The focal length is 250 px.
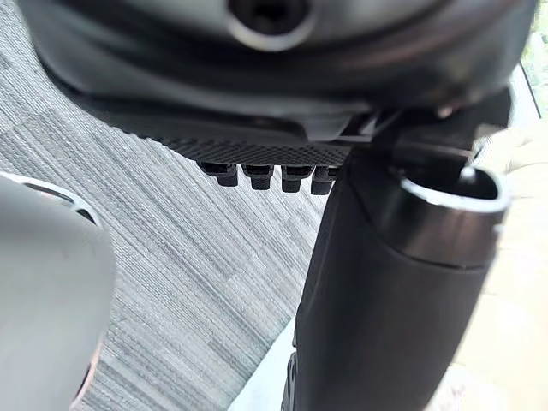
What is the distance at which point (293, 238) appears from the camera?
725mm

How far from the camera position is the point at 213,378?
60.3 centimetres

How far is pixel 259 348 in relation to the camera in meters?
0.66

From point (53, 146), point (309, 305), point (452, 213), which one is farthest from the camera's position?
point (53, 146)

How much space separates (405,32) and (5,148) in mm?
653

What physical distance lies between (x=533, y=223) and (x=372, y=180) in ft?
2.79

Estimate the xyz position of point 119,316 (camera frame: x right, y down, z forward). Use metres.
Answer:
(-0.334, 0.197, 0.513)

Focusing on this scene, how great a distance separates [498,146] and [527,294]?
69.8cm

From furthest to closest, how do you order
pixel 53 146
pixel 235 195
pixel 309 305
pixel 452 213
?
1. pixel 235 195
2. pixel 53 146
3. pixel 309 305
4. pixel 452 213

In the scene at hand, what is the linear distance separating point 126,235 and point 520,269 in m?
0.87

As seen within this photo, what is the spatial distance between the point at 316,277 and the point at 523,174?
1051 mm

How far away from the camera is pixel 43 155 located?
18.15 inches

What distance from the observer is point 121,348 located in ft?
1.68

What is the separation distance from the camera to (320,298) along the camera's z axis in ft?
0.20

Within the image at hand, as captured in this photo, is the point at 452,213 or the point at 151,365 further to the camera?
the point at 151,365

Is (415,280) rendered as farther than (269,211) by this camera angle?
No

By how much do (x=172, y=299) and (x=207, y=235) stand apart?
159 mm

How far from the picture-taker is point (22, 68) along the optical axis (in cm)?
44.6

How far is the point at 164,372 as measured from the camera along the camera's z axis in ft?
1.81

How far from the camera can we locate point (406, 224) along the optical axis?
0.152 feet

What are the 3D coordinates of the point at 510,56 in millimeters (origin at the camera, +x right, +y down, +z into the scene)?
(38, -27, 42)

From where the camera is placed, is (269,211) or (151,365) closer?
(151,365)

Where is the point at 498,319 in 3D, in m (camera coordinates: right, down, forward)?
(0.443, 0.209, 0.524)
